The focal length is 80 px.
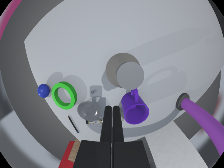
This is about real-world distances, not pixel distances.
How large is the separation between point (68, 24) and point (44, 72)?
21.5 centimetres

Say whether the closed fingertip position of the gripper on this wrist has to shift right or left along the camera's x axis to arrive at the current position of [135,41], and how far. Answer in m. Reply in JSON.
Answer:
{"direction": "right", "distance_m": 0.076}

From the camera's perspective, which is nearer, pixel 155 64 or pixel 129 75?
pixel 129 75

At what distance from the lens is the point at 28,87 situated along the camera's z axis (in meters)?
1.244

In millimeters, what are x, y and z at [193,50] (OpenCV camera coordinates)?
(388, -160, 223)

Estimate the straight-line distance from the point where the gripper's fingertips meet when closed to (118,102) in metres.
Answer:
0.183

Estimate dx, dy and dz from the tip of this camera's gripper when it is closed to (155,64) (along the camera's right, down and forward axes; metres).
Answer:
(0.149, -0.103, 0.143)

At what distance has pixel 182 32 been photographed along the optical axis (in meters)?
0.205

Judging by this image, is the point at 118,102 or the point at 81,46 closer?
the point at 81,46

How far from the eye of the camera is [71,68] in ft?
0.827

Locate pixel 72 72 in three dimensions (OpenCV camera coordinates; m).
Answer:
(-0.135, -0.041, 0.255)

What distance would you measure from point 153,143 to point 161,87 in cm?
115.6

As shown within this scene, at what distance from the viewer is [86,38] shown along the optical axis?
22.6cm

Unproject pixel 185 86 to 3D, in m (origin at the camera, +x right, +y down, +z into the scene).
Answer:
(0.341, 0.014, 0.271)

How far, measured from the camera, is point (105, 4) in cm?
18.9

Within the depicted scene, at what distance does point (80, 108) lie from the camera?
0.920 ft

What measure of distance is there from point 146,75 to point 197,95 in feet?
1.307

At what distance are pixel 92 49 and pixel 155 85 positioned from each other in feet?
0.818

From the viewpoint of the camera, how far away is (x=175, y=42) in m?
0.222

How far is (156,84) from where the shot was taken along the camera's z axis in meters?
0.268

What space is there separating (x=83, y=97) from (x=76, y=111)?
0.268ft

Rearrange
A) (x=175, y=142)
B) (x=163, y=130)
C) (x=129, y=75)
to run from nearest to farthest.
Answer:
(x=129, y=75) → (x=175, y=142) → (x=163, y=130)

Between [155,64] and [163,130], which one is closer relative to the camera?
[155,64]

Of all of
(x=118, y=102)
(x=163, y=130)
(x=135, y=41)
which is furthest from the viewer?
(x=163, y=130)

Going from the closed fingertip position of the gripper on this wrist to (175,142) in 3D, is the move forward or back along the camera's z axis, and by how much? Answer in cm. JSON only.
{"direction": "forward", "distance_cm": 57.2}

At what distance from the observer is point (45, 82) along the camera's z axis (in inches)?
10.38

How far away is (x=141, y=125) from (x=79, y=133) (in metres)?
0.309
